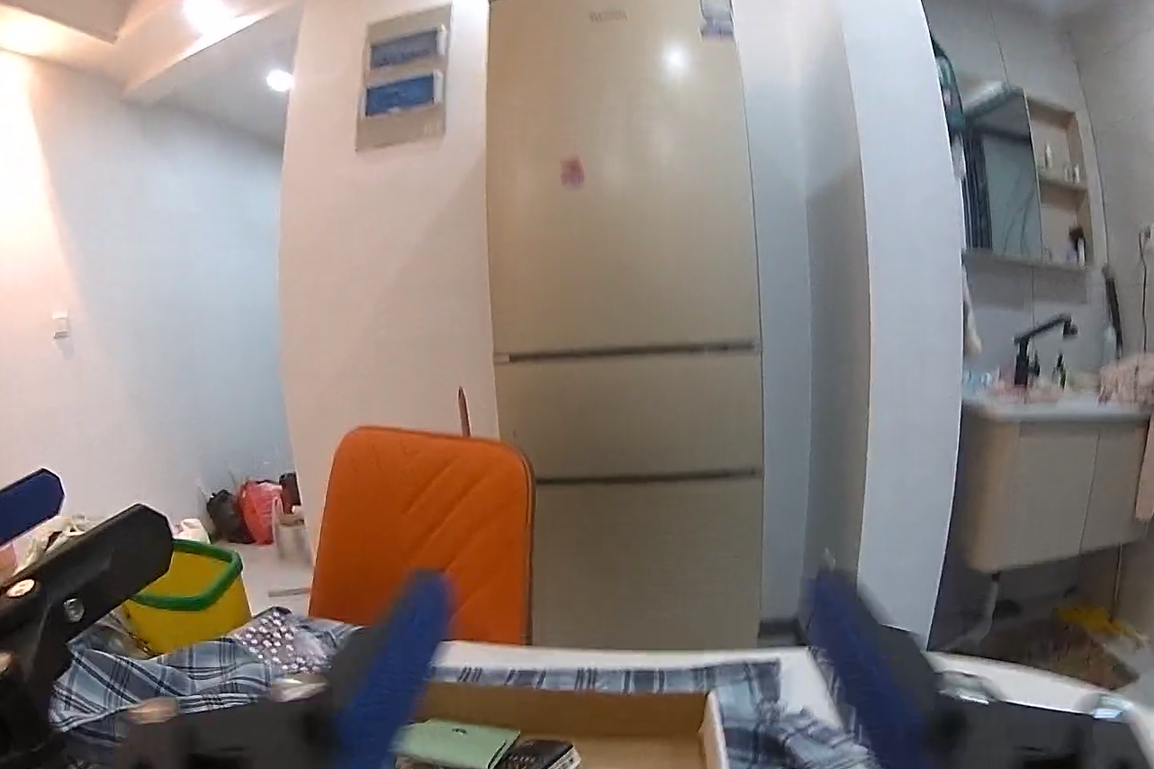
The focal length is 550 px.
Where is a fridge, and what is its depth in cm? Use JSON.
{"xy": [619, 168], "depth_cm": 97.5}
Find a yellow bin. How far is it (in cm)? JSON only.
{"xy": [199, 599], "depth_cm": 35.3}
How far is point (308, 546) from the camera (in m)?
2.21
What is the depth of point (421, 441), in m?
0.59
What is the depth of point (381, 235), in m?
1.51
